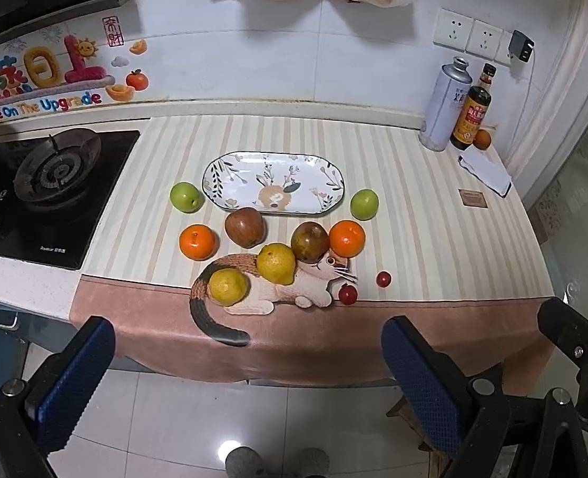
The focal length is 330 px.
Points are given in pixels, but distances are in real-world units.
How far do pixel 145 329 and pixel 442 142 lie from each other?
2.568ft

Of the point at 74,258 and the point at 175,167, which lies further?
the point at 175,167

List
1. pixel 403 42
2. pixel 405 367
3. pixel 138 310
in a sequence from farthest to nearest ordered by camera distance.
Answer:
1. pixel 403 42
2. pixel 138 310
3. pixel 405 367

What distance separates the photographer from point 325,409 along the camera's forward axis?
1.130 m

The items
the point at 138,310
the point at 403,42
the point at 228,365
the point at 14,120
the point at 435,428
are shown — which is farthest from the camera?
the point at 14,120

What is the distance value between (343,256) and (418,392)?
1.569ft

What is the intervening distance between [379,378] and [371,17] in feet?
2.424

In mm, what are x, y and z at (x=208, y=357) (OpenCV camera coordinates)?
(-141, 204, 511)

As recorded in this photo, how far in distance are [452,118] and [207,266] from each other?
25.52 inches

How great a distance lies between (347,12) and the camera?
0.555 meters

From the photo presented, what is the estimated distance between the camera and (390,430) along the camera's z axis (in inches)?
42.94

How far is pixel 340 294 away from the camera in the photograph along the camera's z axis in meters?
0.518

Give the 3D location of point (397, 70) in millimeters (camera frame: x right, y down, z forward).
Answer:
(262, -395, 673)

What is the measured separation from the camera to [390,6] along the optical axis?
45.8 cm

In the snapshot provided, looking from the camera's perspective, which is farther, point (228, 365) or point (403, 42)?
point (403, 42)

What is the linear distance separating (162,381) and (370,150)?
3.662 ft

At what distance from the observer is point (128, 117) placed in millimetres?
755

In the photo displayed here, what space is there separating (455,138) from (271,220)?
55.9cm

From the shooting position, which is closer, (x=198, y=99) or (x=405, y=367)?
(x=405, y=367)

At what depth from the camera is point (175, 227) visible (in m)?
0.580

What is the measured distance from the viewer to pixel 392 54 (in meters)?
0.637

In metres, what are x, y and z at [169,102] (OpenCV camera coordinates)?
(-0.315, -0.354, 0.736)

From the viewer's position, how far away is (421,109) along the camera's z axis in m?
0.766
